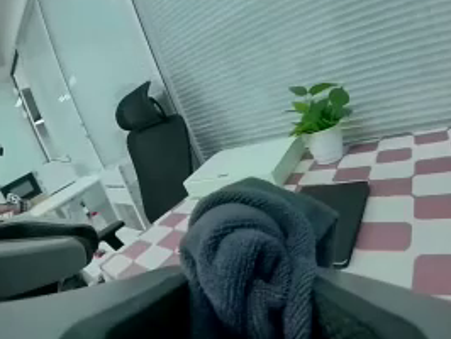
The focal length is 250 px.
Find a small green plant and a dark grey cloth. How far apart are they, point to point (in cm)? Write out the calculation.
Small green plant: at (321, 111), depth ≈ 63.3 cm
Dark grey cloth: at (253, 244), depth ≈ 8.8 cm
Offset across the image ≈ 22.1 cm
Depth offset = 63.3 − 8.8 = 54.5 cm
Distance = √(offset across the image² + depth offset²) = √(22.1² + 54.5²) = 58.8 cm
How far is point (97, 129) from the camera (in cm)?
166.0
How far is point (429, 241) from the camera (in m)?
0.294
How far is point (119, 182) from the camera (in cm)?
141.2
